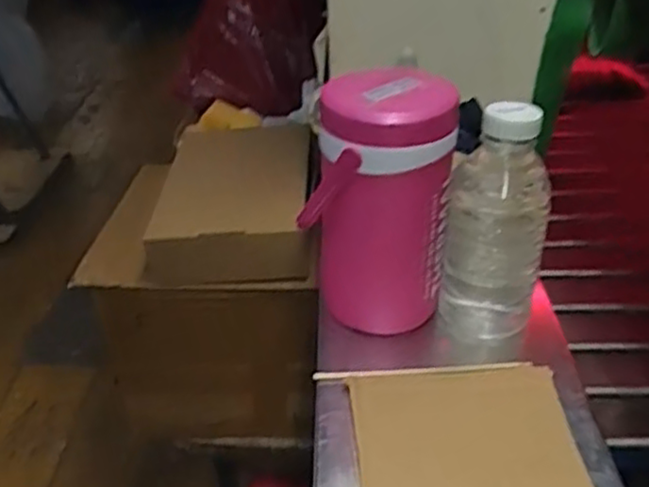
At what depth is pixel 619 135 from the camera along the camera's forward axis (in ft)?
3.810

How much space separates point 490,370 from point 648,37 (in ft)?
1.261

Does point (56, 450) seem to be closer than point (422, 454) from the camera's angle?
No

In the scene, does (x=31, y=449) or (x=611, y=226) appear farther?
(x=31, y=449)

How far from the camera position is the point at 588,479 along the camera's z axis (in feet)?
1.752

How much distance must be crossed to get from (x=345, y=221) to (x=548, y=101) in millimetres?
332

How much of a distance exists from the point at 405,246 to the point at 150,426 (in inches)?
25.98

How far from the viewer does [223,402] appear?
3.452ft

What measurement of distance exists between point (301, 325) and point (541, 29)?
0.468 m

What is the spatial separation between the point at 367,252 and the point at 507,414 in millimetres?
190

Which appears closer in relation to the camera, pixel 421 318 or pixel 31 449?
pixel 421 318

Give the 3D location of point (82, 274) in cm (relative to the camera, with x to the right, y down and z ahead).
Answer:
(-32.1, 4.1, 91.8)

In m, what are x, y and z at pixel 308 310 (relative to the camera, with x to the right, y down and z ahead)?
(-0.021, 0.088, 0.920)

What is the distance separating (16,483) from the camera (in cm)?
165.1

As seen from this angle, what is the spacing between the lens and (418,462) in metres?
0.551

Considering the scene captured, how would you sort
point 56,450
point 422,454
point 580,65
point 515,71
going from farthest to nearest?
point 56,450 → point 580,65 → point 515,71 → point 422,454

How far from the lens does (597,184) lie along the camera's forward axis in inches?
40.69

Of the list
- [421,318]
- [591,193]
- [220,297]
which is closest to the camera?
[421,318]

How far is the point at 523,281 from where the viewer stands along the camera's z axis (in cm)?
66.9

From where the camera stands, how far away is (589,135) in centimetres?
113.4

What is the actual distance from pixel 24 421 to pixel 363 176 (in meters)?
1.438

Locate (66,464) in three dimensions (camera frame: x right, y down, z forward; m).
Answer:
(-0.606, 0.519, 1.623)

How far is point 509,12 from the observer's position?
2.497 ft
